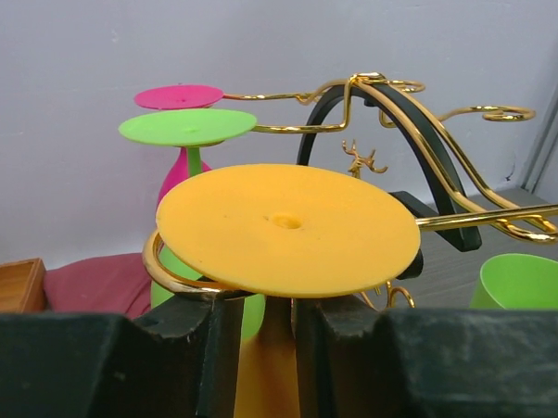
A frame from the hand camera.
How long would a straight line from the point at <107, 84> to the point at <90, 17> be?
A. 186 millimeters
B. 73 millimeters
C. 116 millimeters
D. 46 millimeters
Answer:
B. 73 millimeters
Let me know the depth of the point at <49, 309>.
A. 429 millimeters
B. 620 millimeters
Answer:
A. 429 millimeters
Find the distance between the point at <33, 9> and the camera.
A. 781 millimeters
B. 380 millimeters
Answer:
B. 380 millimeters
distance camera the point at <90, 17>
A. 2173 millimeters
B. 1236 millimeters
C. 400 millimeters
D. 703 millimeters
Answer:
C. 400 millimeters
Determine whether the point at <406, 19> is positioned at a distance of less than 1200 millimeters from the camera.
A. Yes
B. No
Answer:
A. Yes
